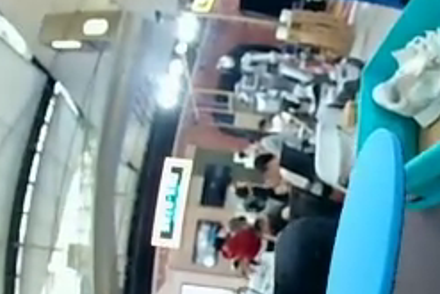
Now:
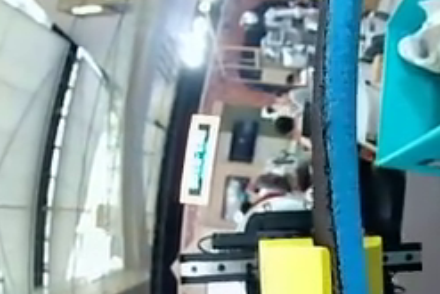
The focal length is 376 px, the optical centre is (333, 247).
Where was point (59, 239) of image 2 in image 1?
[30, 276]
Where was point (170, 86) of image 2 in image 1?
[144, 128]
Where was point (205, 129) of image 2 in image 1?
[178, 172]
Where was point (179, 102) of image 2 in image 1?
[152, 144]
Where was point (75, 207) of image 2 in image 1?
[47, 245]
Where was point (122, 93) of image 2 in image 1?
[96, 132]
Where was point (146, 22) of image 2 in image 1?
[124, 61]
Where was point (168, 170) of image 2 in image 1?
[140, 212]
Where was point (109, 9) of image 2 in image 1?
[88, 46]
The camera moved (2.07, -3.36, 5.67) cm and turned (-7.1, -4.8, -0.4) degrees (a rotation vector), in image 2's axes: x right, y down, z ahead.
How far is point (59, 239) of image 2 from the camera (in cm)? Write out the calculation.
Match in image 1: (30, 276)
Lens distortion: too large to triangulate
Depth ≈ 510.8 cm
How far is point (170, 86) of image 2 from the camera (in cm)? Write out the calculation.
Match in image 1: (144, 128)
Lens distortion: too large to triangulate
Depth ≈ 598.4 cm
